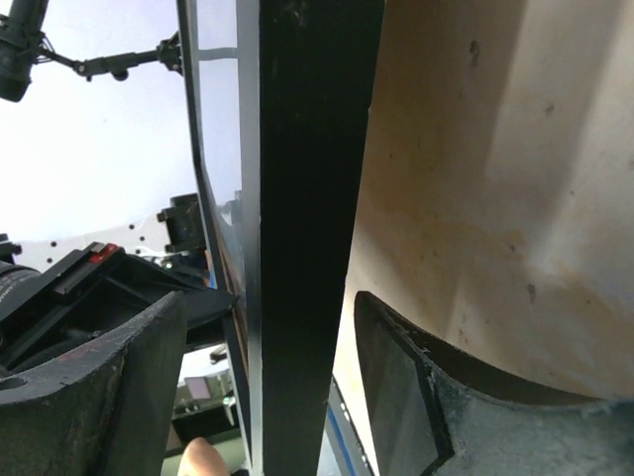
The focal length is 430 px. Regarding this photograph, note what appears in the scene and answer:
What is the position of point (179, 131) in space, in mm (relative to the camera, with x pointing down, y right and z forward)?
(-221, -286, 870)

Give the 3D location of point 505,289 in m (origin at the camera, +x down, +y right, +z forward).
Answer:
(0.013, 0.047, 0.112)

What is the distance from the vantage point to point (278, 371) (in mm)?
114

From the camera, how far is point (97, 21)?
2.328ft

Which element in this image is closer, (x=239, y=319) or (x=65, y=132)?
(x=239, y=319)

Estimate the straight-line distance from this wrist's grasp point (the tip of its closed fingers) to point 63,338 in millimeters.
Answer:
133

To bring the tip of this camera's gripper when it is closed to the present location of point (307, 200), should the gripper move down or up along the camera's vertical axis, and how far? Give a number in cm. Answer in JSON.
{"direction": "up", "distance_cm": 2.9}

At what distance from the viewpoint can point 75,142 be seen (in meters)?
0.81

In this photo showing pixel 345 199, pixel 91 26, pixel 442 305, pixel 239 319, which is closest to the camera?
pixel 345 199

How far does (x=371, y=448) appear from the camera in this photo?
0.31m

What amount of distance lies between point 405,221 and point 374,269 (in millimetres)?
50

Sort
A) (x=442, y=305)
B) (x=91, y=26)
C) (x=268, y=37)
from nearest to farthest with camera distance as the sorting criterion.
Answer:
(x=268, y=37) → (x=442, y=305) → (x=91, y=26)

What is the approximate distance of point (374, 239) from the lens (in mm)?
196

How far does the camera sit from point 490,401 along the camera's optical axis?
57 millimetres

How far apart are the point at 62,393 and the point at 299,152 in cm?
5.6

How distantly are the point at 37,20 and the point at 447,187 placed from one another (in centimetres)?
59.5

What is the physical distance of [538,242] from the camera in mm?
97

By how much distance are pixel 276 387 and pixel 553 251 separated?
0.07m

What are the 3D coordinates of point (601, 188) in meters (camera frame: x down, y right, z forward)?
(-0.009, 0.049, 0.078)

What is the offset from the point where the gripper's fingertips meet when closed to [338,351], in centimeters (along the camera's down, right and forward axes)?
(6.7, 3.2, 18.8)

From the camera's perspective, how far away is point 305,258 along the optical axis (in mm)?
94

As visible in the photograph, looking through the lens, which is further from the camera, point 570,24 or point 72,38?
point 72,38

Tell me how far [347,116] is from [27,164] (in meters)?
0.94

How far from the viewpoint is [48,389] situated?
63 mm

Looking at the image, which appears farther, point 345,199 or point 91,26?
point 91,26

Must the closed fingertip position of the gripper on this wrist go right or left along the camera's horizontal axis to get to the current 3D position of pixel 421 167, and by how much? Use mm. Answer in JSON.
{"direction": "right", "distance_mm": 49}

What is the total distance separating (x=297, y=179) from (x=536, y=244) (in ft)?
0.18
